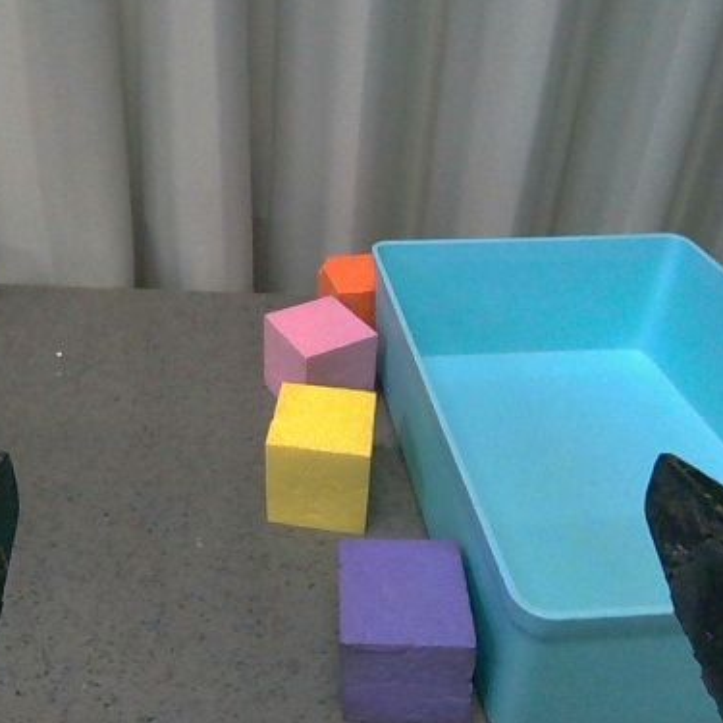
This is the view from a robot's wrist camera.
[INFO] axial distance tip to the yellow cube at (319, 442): 10.3 inches.
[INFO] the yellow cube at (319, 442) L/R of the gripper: Right.
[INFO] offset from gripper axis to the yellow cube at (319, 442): Right by 1.1 inches, down by 8.6 inches.
